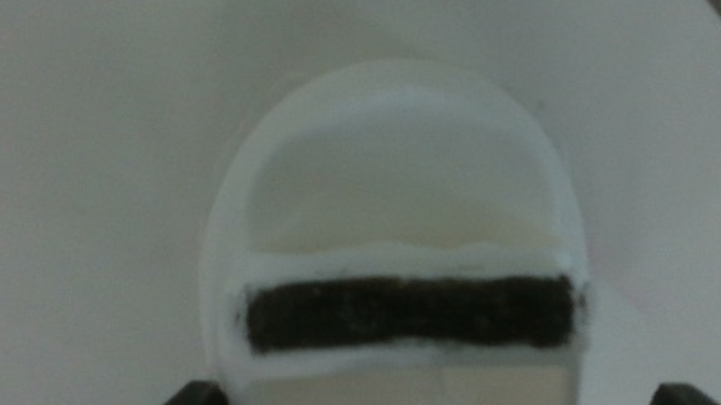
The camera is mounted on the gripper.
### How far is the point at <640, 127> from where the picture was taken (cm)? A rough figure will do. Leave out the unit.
14

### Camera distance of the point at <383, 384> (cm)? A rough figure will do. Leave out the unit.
11

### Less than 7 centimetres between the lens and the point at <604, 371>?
No

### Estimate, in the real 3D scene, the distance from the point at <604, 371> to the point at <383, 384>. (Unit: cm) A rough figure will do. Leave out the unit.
7

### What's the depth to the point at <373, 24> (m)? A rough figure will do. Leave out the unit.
0.14

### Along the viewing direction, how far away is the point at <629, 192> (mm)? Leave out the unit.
147

